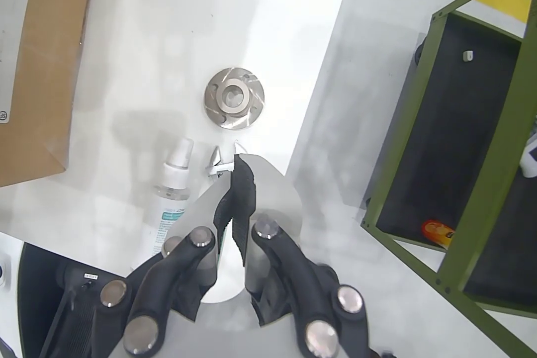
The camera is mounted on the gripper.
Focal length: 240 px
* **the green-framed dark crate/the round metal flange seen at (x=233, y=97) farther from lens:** The green-framed dark crate.
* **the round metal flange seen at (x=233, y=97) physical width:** 5.6 cm.
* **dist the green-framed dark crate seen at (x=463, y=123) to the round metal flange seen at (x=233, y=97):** 81.4 cm.
